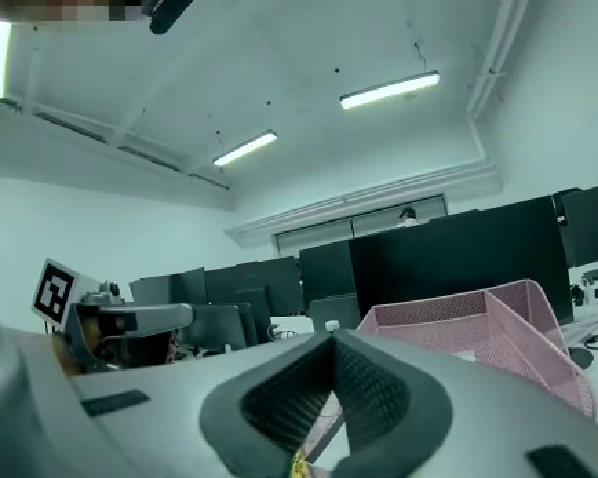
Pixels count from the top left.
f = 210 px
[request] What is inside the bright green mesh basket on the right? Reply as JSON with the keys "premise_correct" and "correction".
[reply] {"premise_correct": false, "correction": "The mesh basket on the right is pink, not bright green."}
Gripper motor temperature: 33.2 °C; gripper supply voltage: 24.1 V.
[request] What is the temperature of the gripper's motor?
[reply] The gripper's motor is at 33.2 °C.
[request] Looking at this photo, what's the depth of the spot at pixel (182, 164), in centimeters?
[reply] Around 375 cm
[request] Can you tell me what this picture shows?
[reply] It shows an upward-tilted view from a gripper in a white-walled office, with dark monitors, a mesh basket, a black-and-white square marker and lit ceiling lights.
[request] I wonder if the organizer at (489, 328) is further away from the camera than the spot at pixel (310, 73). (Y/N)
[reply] N
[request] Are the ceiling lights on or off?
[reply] The ceiling lights are on.
